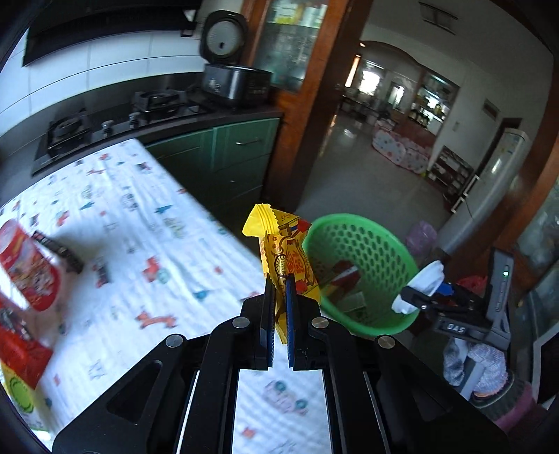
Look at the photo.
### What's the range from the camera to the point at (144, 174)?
36.7 centimeters.

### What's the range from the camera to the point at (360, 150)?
322.5 centimeters.

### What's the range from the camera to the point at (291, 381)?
18.8 centimeters.

